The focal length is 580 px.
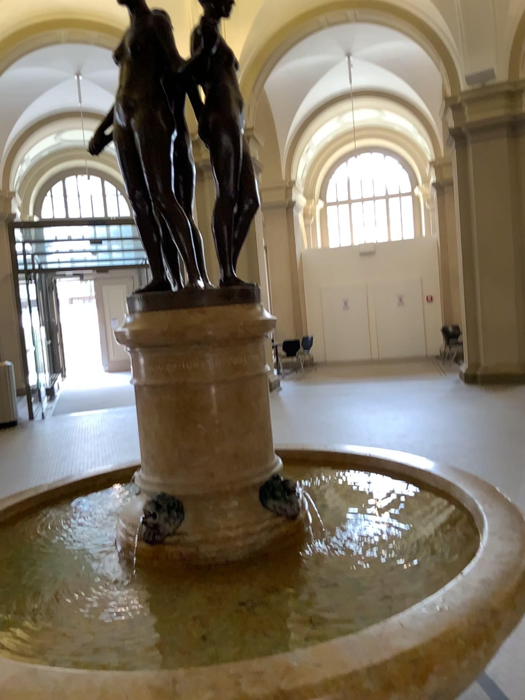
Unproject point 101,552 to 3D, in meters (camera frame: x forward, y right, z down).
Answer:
(1.83, -0.51, 0.64)

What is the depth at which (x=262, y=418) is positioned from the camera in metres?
1.88

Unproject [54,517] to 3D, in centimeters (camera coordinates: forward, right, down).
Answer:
(227, -82, 66)

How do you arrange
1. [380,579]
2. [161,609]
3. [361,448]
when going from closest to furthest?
1. [161,609]
2. [380,579]
3. [361,448]

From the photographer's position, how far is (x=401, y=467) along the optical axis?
2.41 meters

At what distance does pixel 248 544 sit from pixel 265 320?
0.69 metres

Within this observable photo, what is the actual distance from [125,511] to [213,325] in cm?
70

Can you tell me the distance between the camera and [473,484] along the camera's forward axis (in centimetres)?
200

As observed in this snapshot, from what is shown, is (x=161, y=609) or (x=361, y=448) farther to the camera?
(x=361, y=448)

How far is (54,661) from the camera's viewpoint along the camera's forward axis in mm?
1217

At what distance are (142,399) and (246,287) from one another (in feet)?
1.57

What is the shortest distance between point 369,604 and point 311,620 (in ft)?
0.53

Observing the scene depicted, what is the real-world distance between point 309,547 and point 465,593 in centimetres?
68

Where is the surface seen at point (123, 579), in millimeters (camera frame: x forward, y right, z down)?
(1688, -408, 673)

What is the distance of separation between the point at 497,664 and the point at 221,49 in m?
2.38

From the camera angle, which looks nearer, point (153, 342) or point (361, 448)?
point (153, 342)

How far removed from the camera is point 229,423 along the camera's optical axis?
1.77 metres

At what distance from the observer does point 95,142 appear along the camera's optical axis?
1982 mm

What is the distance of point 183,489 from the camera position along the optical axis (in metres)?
1.76

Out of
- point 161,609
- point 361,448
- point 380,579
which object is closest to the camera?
point 161,609

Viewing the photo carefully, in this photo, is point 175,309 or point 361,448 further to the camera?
point 361,448

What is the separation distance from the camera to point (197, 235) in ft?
5.95

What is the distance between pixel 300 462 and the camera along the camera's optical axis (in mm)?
2627
